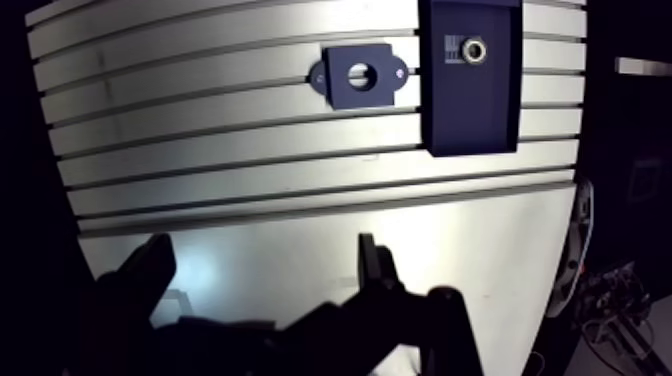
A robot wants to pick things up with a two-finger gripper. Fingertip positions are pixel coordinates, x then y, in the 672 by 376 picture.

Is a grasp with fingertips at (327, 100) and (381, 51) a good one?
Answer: No

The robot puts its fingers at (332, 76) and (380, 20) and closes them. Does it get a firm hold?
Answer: No

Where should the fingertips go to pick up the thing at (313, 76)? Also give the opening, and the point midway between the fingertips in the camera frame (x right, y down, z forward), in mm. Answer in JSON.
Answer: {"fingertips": [[347, 39], [353, 112]], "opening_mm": 90, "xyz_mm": [22, -146, 442]}

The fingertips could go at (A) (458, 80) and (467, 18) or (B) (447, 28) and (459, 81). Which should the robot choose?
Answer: A

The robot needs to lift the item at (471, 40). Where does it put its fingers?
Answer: [[471, 72], [474, 28]]

